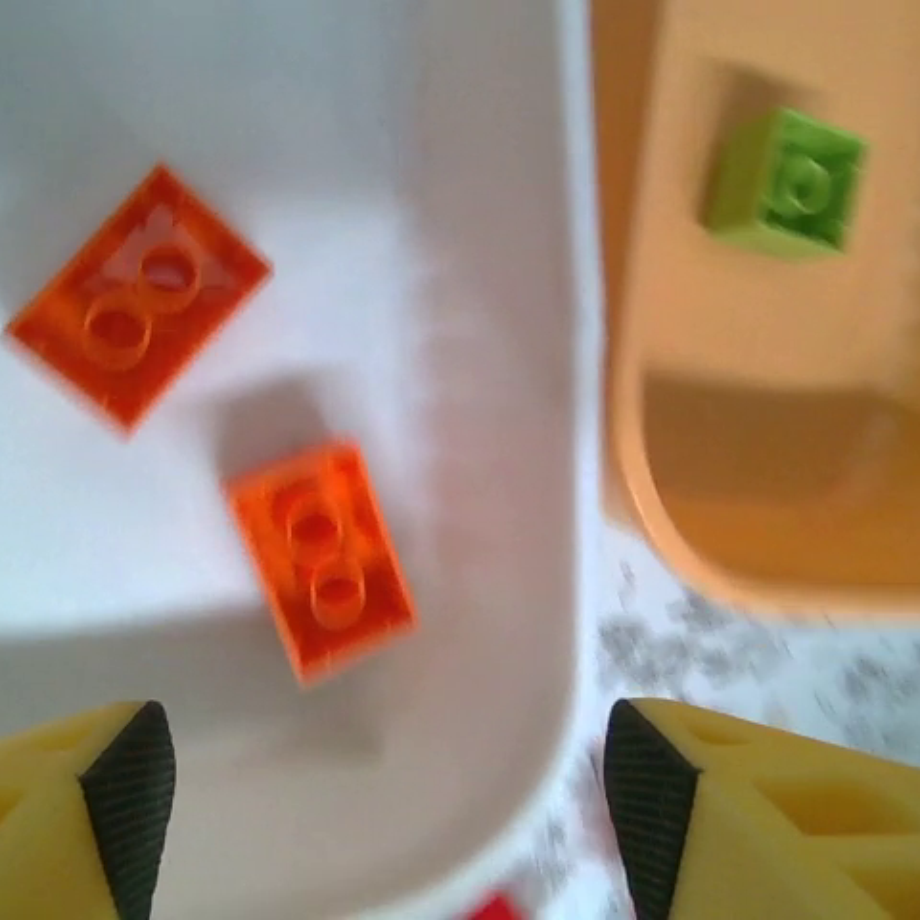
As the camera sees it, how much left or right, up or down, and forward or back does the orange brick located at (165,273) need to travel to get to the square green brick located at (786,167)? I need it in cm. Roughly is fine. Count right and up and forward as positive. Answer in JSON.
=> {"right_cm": 15, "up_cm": 4, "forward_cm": 4}
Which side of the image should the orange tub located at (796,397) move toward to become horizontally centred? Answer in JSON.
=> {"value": "left"}
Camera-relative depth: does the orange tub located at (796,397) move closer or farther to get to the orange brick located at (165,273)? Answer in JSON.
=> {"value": "closer"}
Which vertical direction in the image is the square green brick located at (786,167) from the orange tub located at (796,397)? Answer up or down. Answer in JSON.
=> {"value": "up"}
